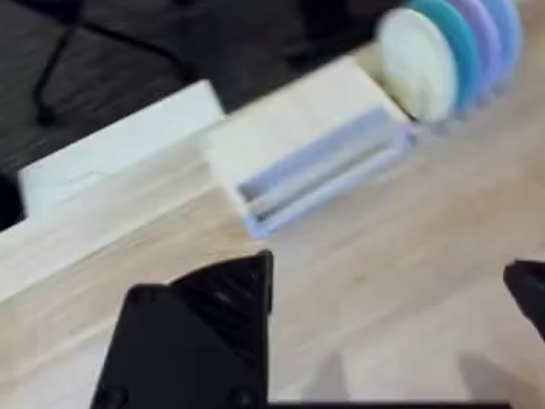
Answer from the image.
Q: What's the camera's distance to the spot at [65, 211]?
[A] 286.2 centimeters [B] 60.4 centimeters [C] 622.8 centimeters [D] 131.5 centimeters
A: B
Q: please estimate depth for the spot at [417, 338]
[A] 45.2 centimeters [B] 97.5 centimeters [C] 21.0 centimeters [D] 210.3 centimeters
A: A
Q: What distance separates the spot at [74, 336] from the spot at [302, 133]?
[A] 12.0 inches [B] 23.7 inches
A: A
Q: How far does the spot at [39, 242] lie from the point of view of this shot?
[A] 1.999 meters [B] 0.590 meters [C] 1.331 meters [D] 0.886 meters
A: B
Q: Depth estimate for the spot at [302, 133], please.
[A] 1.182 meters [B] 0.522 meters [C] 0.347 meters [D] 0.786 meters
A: B
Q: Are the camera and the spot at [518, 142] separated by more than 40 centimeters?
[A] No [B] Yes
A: B
